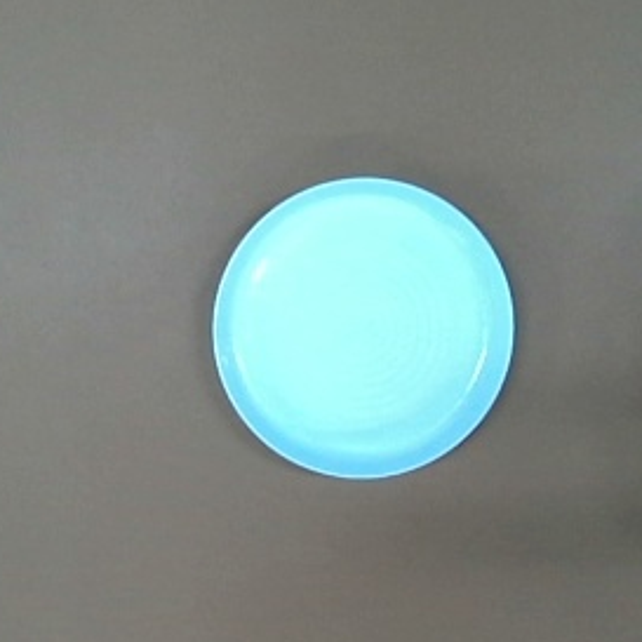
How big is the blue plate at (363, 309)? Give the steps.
Real size ≈ 18.6 cm
Edges: (215, 328), (513, 328)
Apparent size = 513 - 215 = 298 px
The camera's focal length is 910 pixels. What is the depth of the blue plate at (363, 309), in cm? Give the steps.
Depth = focal length × real size / apparent size = 910 × 18.6 / 298 = 56.8 cm
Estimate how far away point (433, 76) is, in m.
0.56
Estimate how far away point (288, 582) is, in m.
0.61
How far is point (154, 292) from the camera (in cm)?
58.6
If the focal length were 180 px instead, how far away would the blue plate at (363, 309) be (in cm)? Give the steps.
Depth = focal length × real size / apparent size = 180 × 18.6 / 298 = 11.2 cm
